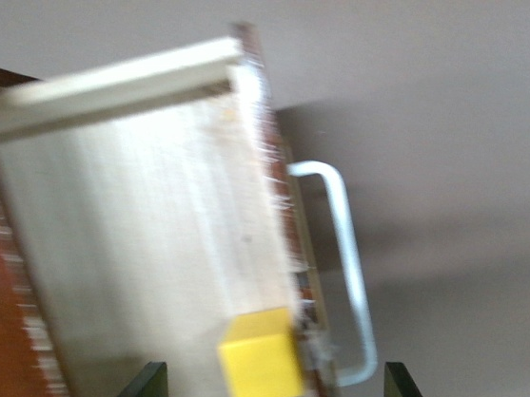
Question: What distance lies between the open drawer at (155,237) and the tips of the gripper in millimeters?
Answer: about 165 millimeters

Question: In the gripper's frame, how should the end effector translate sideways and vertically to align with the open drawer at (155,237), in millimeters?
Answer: left 101 millimeters; up 47 millimeters

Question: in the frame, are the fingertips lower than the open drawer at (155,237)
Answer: yes

